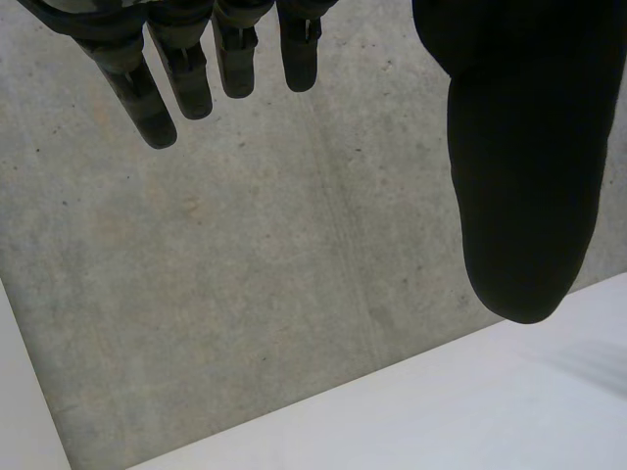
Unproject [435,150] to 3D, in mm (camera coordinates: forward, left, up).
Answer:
(769, -243, 177)

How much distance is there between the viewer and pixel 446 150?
2.546 ft

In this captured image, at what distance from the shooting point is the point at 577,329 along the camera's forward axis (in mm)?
705

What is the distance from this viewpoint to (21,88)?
610 mm

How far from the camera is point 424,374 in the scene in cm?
69.2

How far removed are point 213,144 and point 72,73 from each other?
24.7 cm

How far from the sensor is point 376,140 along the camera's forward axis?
2.435 ft

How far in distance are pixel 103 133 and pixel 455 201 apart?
665 millimetres

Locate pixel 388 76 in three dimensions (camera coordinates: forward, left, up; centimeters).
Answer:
(74.2, -14.3, 31.3)

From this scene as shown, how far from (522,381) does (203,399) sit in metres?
0.538

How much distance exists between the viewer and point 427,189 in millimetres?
769

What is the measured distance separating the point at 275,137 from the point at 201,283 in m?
0.295

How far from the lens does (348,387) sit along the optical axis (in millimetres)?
726

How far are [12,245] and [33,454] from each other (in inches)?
12.67

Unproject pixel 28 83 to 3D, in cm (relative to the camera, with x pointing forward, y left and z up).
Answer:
(61.2, 45.9, 24.9)

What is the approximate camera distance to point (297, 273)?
0.718 metres

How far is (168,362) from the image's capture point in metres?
0.675

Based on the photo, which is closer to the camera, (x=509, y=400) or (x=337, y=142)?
(x=509, y=400)

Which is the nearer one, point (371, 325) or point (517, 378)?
point (517, 378)

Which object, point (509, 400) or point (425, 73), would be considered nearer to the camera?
point (509, 400)

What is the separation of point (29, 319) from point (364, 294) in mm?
580
